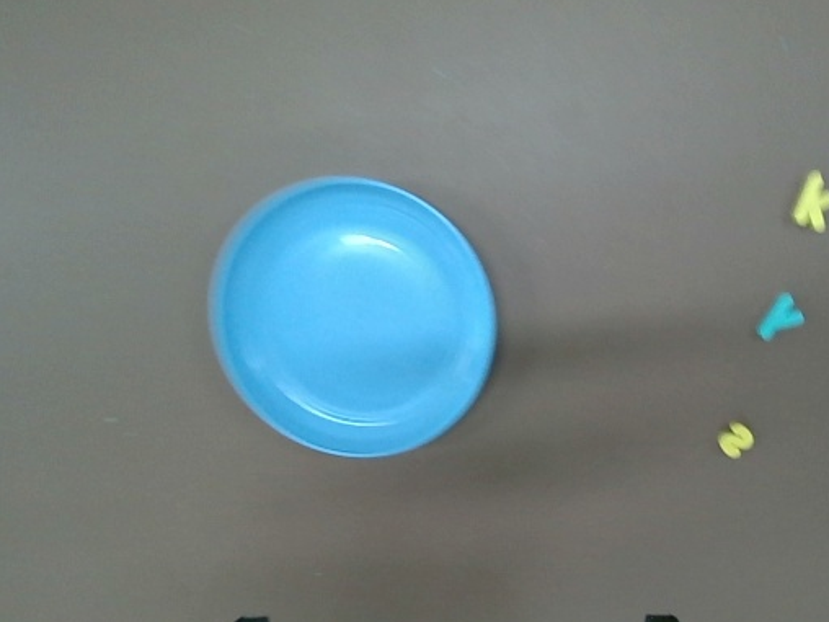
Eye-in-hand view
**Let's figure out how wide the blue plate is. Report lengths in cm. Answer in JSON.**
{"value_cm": 20.0}

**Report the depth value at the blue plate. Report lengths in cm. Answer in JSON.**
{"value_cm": 46.4}

